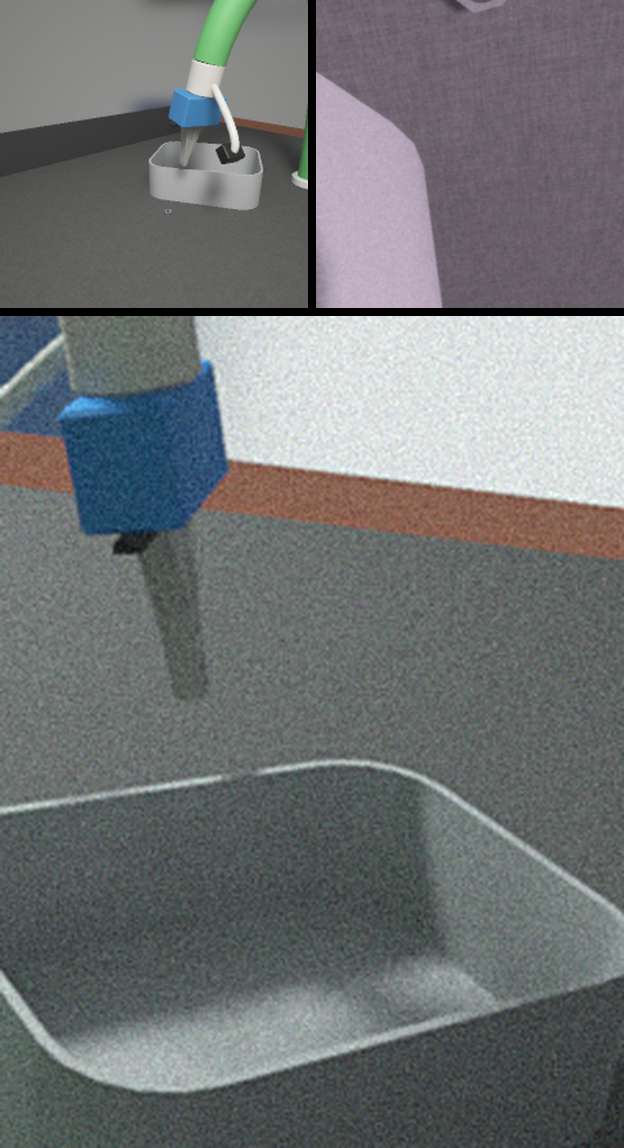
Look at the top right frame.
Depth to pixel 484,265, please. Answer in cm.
34.5 centimeters or so.

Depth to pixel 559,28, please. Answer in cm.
23.2 centimeters or so.

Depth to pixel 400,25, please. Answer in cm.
22.0 centimeters or so.

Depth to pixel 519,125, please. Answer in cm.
26.7 centimeters or so.

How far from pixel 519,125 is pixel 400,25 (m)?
My estimate is 0.069 meters.

